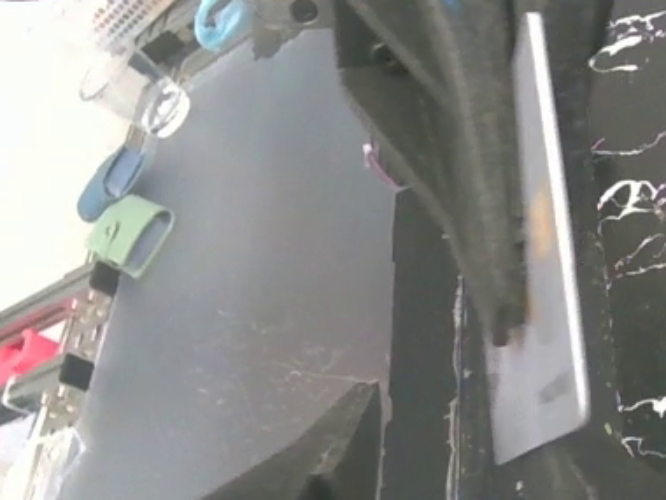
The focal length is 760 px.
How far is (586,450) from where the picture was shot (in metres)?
0.096

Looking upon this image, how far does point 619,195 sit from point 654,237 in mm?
41

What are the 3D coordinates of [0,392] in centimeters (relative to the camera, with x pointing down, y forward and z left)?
(15.1, 85.1, 34.2)

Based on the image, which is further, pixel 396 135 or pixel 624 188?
pixel 624 188

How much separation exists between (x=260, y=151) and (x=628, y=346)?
0.472 metres

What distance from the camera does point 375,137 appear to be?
15.5 centimetres

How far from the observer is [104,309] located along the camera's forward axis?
838 mm

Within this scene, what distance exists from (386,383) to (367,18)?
37.3 cm

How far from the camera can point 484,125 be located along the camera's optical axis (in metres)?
0.111

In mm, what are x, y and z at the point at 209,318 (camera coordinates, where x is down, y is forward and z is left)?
(60, 684, 104)

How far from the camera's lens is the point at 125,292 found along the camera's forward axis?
32.38 inches

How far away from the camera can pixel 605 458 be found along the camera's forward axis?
9.3cm

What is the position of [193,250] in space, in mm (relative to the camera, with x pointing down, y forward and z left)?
(1, 765, 129)

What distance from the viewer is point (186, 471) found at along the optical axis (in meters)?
0.599

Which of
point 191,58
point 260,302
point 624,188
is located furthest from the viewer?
point 191,58

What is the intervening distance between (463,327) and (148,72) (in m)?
0.662

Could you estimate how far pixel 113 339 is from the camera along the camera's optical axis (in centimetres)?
79.3

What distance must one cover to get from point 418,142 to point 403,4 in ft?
0.084

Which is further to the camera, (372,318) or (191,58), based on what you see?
(191,58)

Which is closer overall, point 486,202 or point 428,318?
point 486,202

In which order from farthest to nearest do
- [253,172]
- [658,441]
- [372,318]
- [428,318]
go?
[253,172] > [372,318] > [428,318] > [658,441]

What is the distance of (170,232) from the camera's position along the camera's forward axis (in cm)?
82.0

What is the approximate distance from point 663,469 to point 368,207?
326 millimetres
